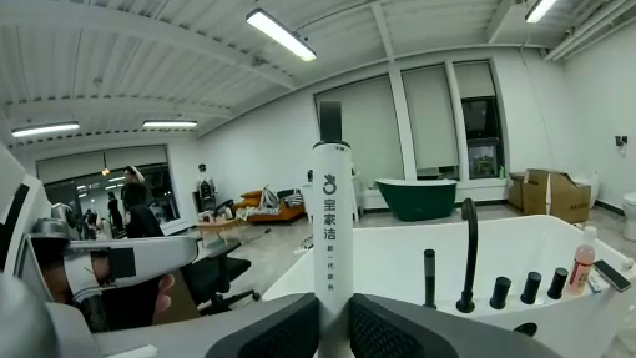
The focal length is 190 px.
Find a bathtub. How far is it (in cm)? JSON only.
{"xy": [412, 200], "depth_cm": 246.6}
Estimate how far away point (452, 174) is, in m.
2.86
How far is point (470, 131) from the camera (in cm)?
263.1
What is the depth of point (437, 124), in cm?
276.9
